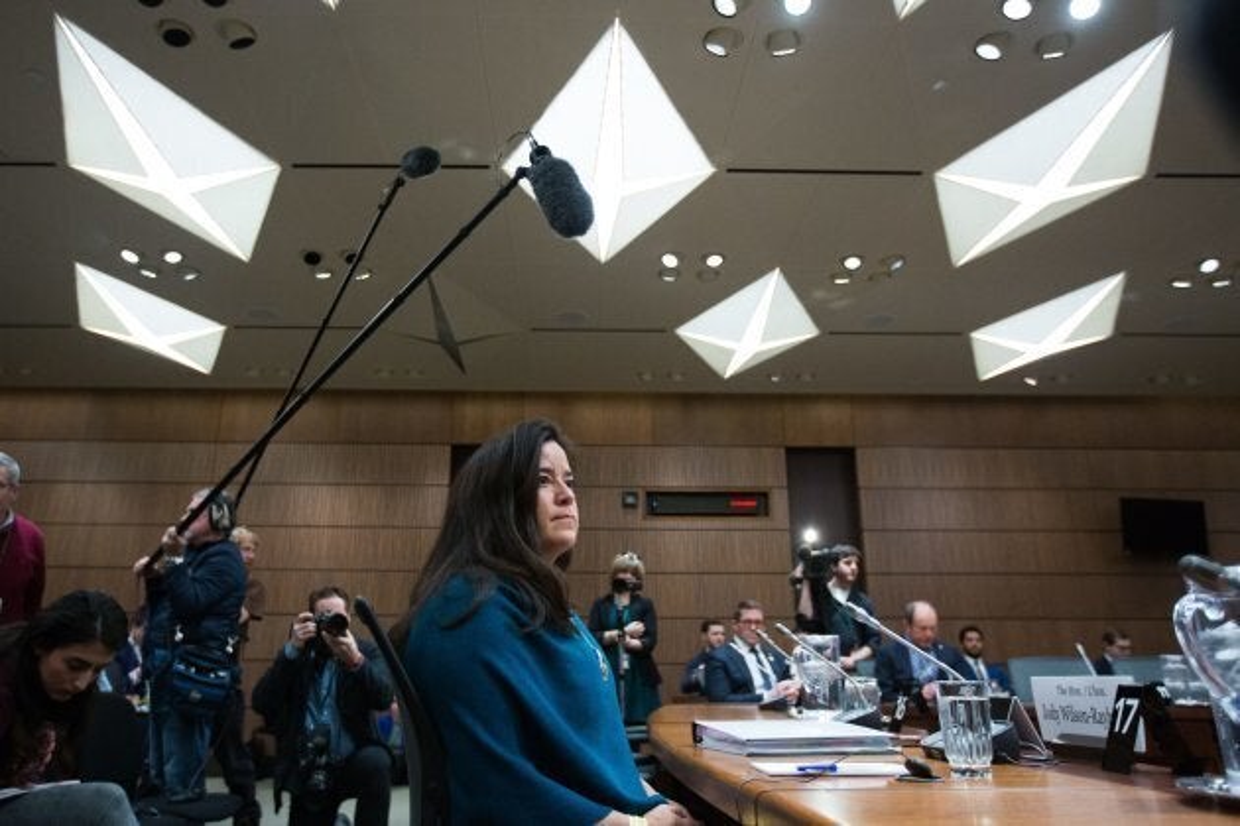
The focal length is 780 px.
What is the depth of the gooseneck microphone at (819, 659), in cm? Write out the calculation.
Opposite edges: (777, 623), (869, 708)
Real span across the view ≈ 31.8 cm
Span in the image = √((869 - 777)² + (708 - 623)²) = 125 px
Distance from the camera = focal length × real span / span in the image = 780 × 31.8 / 125 = 198.4 cm
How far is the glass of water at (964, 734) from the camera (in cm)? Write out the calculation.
Opposite edges: (961, 680), (969, 777)
Real span across the view ≈ 14.8 cm
Span in the image = √((969 - 961)² + (777 - 680)²) = 97 px
Distance from the camera = focal length × real span / span in the image = 780 × 14.8 / 97 = 119.0 cm
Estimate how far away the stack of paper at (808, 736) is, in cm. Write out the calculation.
Opposite edges: (692, 738), (895, 735)
Real span across the view ≈ 34.7 cm
Span in the image = √((895 - 692)² + (738 - 735)²) = 203 px
Distance from the camera = focal length × real span / span in the image = 780 × 34.7 / 203 = 133.3 cm
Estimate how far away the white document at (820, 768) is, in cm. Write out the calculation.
Opposite edges: (754, 768), (908, 769)
Real span across the view ≈ 22.2 cm
Span in the image = √((908 - 754)² + (769 - 768)²) = 154 px
Distance from the camera = focal length × real span / span in the image = 780 × 22.2 / 154 = 112.4 cm
